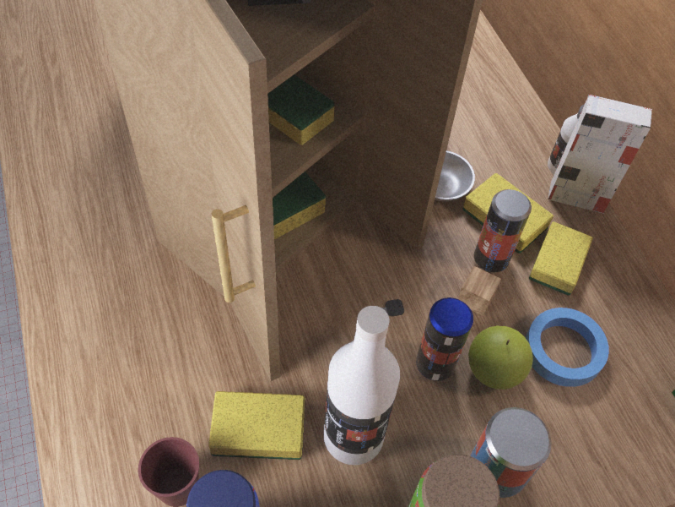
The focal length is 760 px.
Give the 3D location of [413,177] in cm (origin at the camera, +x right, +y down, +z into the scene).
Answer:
(10.2, -10.1, 101.6)

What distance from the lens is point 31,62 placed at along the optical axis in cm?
130.8

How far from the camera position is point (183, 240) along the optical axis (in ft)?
3.39

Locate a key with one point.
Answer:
(394, 308)

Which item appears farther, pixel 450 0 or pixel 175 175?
pixel 175 175

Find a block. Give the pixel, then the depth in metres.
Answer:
(478, 290), 1.040 metres

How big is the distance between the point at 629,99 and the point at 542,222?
349 millimetres

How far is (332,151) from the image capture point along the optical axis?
3.655 feet

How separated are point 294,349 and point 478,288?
0.26m

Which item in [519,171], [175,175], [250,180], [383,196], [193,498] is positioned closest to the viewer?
[250,180]

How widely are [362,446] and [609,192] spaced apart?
55.2cm

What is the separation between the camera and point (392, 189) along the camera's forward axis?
1073mm

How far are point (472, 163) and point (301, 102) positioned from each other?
14.53 inches

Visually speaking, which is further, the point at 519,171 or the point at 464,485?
the point at 519,171

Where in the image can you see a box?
(599, 153)

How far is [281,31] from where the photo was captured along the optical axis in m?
0.83

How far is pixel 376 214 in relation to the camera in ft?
3.77

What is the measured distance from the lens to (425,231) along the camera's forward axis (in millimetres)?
1091

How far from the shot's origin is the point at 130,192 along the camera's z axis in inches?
45.68

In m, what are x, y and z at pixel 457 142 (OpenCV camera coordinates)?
(0.197, -0.182, 1.246)
